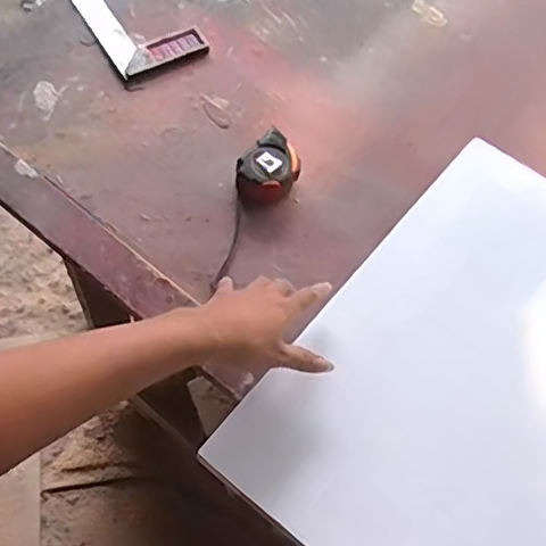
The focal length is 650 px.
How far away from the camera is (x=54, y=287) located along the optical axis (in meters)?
1.676

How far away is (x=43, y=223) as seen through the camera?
710mm

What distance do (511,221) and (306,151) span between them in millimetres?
259

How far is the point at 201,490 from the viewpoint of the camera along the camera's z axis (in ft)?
4.630

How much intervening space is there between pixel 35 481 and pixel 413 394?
3.407ft

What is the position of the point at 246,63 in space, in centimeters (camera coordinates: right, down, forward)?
(-3.7, -27.8, 88.4)

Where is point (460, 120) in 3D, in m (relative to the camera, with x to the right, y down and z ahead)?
(0.240, -0.195, 0.867)

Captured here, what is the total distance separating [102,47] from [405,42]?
416mm

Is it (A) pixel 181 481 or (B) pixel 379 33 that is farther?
(A) pixel 181 481

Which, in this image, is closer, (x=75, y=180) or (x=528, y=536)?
(x=528, y=536)

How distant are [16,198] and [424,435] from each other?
534 millimetres

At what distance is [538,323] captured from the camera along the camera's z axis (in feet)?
2.493

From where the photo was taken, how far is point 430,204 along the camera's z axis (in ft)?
2.567

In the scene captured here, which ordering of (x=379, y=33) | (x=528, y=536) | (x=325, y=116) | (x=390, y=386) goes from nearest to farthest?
(x=528, y=536) → (x=390, y=386) → (x=325, y=116) → (x=379, y=33)

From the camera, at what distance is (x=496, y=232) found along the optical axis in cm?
79.0

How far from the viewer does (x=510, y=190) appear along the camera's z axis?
2.651 ft

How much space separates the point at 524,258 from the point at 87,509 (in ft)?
3.612

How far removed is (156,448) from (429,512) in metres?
0.824

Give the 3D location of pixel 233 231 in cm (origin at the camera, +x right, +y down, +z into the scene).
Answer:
(-4.6, -4.7, 75.5)

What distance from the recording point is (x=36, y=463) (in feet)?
4.746

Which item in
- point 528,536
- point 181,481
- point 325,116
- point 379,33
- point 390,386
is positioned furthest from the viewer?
point 181,481

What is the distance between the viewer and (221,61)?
0.883m

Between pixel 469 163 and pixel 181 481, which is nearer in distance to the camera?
pixel 469 163
